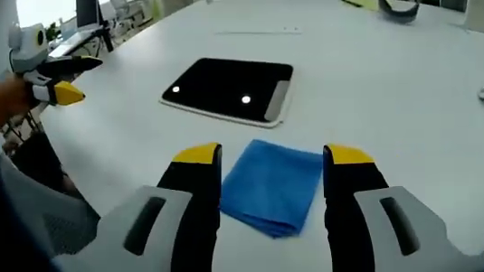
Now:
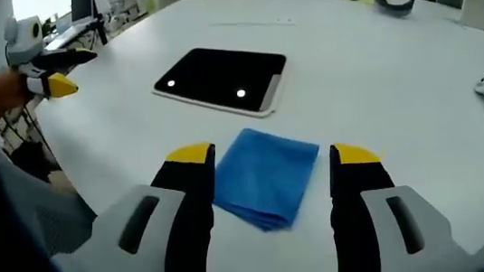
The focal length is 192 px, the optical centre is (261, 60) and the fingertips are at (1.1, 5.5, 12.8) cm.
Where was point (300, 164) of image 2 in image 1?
[309, 174]
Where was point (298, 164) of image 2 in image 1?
[306, 173]
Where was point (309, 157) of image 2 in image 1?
[317, 167]
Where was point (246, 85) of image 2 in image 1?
[251, 92]
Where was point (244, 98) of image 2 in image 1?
[249, 104]
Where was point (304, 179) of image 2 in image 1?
[312, 188]
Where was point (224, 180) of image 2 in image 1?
[234, 190]
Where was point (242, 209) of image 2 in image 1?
[252, 218]
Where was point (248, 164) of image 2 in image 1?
[258, 175]
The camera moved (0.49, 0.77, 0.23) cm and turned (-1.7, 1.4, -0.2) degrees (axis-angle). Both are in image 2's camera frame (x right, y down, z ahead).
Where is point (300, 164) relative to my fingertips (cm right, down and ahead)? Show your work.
In image 1: (309, 174)
Lens distortion: too large to triangulate
Depth by eye ≈ 17.4 cm
Right of the camera ≈ 4.1 cm
Down from the camera ≈ 10.8 cm
Offset = (right, down, depth) − fingertips = (4.1, 10.8, 17.4) − (1.1, 5.5, 12.8) = (3.0, 5.3, 4.6) cm
Between the fingers? no
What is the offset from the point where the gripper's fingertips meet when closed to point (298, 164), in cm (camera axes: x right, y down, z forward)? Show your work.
In image 1: (306, 173)
Lens distortion: too large to triangulate
Depth by eye ≈ 17.5 cm
Right of the camera ≈ 3.8 cm
Down from the camera ≈ 10.8 cm
Offset = (right, down, depth) − fingertips = (3.8, 10.8, 17.5) − (1.1, 5.5, 12.8) = (2.7, 5.3, 4.7) cm
Between the fingers? no
